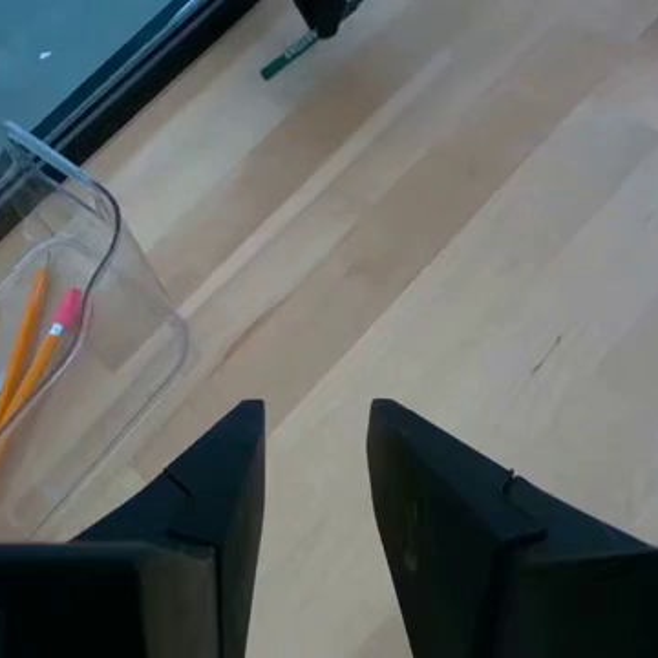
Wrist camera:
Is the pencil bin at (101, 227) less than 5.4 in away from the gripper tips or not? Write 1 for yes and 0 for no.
0

